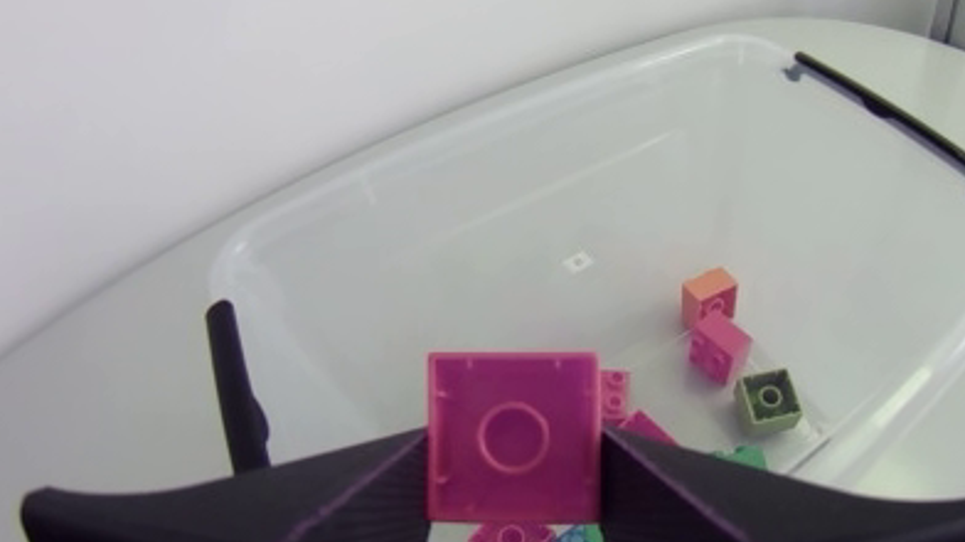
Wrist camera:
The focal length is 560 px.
Along the image's horizontal, which way should someone push the pink brick located at (513, 402) to move it toward the green duplo brick located at (764, 392), left or right?
1: right
2: left
Answer: 1
Pulling the green duplo brick located at (764, 392) toward the side edge of the photo it's farthest from: left or right?
1: left
2: right
Answer: 1
Would the pink brick located at (513, 402) need a longer hook than the green duplo brick located at (764, 392) to pull it in to the camera?
1: yes
2: no
Answer: 2
